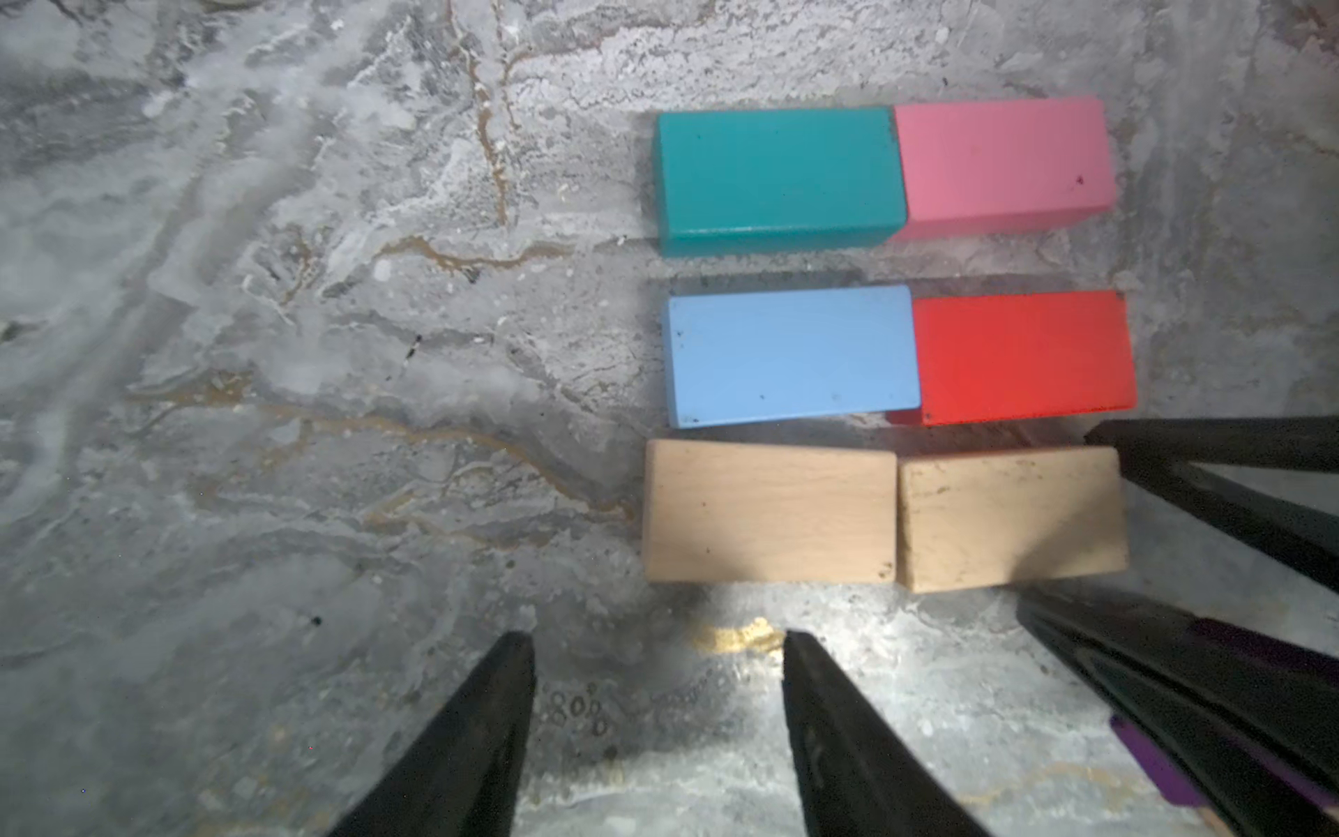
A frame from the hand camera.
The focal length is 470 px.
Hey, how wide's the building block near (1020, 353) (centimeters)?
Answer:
2.9 cm
